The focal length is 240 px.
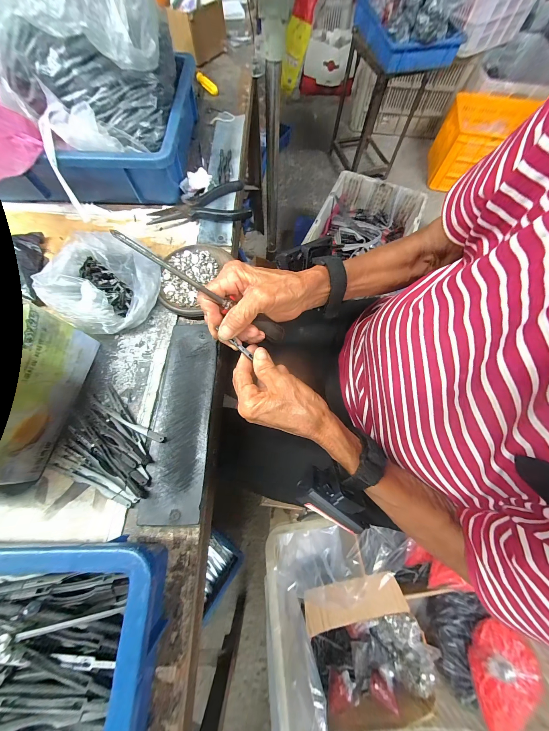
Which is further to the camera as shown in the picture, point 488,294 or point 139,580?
point 488,294

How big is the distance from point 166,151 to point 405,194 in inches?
38.93

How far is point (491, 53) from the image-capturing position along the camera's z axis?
134.4cm

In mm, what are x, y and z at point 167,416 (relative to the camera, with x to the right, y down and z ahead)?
(-117, 55, 263)

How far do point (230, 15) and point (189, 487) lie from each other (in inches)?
44.52

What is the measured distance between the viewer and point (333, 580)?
1.872 feet

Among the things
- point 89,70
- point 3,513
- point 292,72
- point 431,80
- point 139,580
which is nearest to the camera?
point 139,580

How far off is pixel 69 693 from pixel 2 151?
52.6 centimetres

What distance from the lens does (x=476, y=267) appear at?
0.618 ft

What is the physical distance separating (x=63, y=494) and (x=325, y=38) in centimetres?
249.5

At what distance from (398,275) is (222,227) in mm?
263

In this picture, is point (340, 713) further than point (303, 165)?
No

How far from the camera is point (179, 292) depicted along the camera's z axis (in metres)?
0.319

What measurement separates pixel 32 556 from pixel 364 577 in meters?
0.689

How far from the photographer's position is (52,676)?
6.14 inches

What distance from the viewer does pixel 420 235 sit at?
0.288 metres

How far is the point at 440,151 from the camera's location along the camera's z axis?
1266mm

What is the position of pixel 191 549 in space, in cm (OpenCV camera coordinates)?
(-7.9, 17.4, 23.0)

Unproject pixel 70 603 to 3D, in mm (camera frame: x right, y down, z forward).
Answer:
(-144, 168, 171)

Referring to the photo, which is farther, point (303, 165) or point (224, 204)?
point (303, 165)

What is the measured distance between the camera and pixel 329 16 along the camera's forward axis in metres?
1.484

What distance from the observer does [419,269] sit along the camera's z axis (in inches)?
12.07

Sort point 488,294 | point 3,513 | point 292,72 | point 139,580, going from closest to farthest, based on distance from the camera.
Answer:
point 139,580
point 488,294
point 3,513
point 292,72
